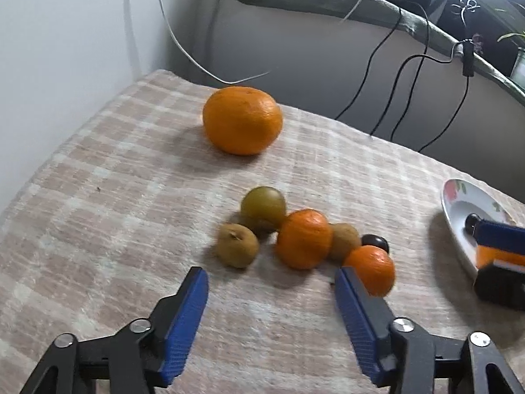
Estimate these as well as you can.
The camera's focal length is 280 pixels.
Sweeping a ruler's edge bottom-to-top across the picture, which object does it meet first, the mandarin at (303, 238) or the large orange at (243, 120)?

the mandarin

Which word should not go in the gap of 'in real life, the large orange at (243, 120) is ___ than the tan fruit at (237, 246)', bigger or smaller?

smaller

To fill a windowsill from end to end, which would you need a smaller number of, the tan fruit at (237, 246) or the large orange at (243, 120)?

the large orange

